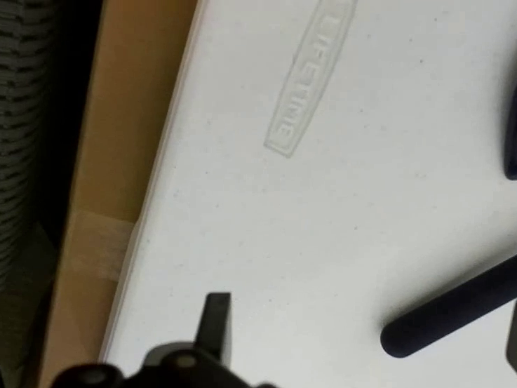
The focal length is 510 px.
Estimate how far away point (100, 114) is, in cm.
28.2
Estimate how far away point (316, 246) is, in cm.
30.0
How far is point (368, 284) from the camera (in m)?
0.324
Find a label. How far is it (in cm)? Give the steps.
Pixel: (287, 121)
Opposite edges: (292, 66), (328, 81)
Size in the image = sqrt((328 - 292)^2 + (81 - 66)^2) = 39 px
Physical size: about 1.8 cm
Distance from the camera = focal length * physical size / size in the image = 510 * 1.8 / 39 = 23.5 cm
